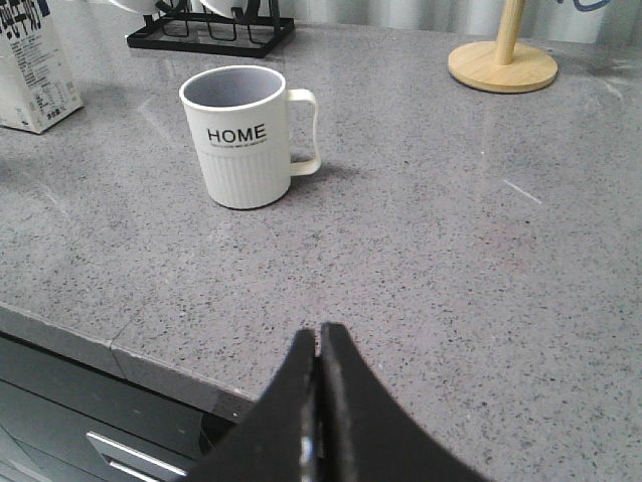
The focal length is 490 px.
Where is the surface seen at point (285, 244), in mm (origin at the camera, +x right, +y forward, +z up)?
(-28, 388, -2)

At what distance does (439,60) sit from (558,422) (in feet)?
1.64

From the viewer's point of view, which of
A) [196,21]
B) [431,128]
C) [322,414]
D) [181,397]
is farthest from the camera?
[196,21]

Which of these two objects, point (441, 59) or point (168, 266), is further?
point (441, 59)

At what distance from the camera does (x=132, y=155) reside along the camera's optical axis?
502mm

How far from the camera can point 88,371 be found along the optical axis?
387 mm

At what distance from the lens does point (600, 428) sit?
0.27 m

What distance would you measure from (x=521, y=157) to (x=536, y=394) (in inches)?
9.97

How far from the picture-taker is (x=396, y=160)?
471 millimetres

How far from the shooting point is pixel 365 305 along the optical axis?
33.7 centimetres

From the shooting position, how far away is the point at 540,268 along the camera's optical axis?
355 mm

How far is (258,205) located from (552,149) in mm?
284

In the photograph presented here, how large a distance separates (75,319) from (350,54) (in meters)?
0.50

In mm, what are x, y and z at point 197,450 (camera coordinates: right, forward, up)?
(-103, 421, -175)

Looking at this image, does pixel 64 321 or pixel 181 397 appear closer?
pixel 181 397

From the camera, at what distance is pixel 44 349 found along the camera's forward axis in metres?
0.38

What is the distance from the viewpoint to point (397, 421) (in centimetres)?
7.6

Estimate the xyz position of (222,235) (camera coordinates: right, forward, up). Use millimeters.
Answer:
(-79, 399, 4)

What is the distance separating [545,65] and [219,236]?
1.462ft

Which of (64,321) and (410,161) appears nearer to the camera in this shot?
(64,321)

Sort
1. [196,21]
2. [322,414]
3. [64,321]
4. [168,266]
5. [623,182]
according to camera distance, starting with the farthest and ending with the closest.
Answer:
1. [196,21]
2. [623,182]
3. [168,266]
4. [64,321]
5. [322,414]

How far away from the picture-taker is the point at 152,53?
711 millimetres

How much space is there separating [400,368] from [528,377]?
0.238ft
